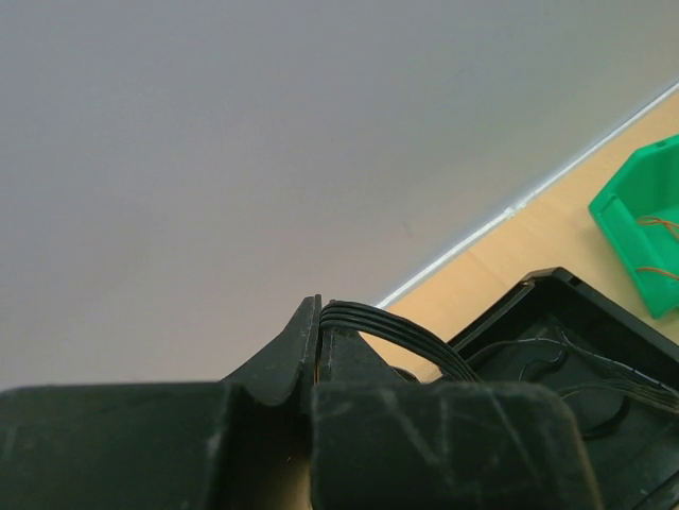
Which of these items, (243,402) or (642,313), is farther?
(642,313)

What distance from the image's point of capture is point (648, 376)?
0.288m

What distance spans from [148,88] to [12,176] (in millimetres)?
102

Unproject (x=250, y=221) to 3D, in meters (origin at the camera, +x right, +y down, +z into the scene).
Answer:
(-0.077, -0.033, 0.348)

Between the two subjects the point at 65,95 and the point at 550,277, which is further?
the point at 550,277

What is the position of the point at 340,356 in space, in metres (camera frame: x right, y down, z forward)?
(-0.001, 0.021, 0.091)

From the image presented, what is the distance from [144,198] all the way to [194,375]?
0.208 metres

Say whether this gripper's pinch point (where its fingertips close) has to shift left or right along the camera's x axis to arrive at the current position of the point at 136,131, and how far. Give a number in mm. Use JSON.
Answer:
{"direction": "left", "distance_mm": 131}

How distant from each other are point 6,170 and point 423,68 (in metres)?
0.299

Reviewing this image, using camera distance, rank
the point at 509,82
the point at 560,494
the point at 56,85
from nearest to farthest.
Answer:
the point at 560,494, the point at 56,85, the point at 509,82

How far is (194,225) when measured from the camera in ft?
1.081

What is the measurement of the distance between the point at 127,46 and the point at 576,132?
421 millimetres

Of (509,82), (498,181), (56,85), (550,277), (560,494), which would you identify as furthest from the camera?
(498,181)

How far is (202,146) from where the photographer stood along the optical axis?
0.295 meters

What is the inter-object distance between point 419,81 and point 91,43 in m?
0.228

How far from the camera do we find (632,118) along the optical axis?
44.8cm

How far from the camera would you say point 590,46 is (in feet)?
1.235

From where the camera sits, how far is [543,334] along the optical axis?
1.186 feet

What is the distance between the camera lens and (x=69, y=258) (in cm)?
30.5

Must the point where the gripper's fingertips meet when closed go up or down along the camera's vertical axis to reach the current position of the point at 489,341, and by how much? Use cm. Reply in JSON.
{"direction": "down", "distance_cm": 5.3}

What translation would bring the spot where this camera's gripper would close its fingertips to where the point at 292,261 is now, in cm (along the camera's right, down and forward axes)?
(-4.1, -1.5, 24.2)

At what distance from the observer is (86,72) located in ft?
0.800

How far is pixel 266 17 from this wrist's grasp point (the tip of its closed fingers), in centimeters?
21.1

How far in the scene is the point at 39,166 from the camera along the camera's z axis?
10.33 inches

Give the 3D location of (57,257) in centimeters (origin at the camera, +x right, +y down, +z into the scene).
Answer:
(-20.9, -0.2, 30.1)

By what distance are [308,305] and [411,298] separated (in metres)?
0.332

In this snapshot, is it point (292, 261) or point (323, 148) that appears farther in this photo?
point (292, 261)
